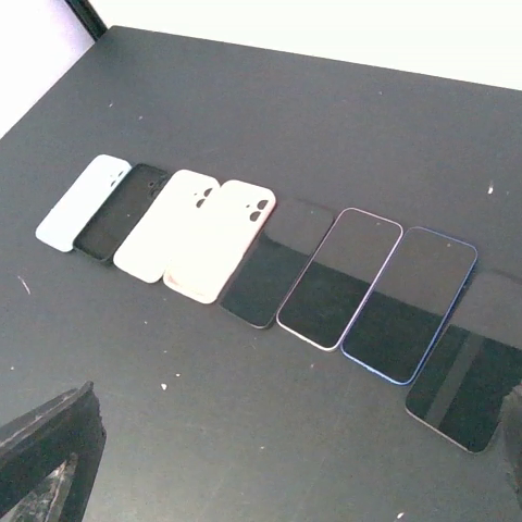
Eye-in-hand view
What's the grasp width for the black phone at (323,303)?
approximately 2.6 inches
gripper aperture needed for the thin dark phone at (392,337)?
approximately 2.7 inches
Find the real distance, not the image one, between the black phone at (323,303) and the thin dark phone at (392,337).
approximately 2.9 inches
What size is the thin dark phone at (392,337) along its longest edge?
approximately 5.9 inches
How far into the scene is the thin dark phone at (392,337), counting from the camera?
approximately 15.0 inches
